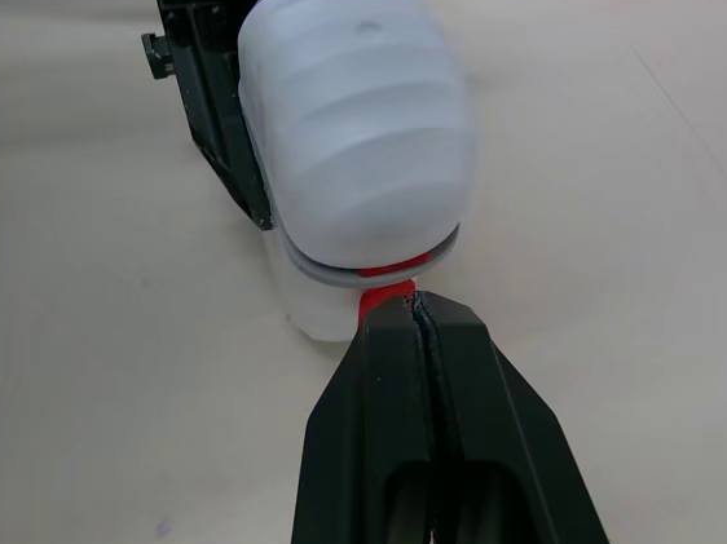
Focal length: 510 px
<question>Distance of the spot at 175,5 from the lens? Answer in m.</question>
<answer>0.144</answer>
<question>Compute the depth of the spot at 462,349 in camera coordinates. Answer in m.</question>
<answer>0.069</answer>
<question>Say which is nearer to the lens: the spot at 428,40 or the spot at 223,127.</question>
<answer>spot at 428,40</answer>
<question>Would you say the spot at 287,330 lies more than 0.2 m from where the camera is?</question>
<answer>no</answer>
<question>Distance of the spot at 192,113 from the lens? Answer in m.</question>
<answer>0.142</answer>
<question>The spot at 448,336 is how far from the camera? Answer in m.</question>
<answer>0.071</answer>
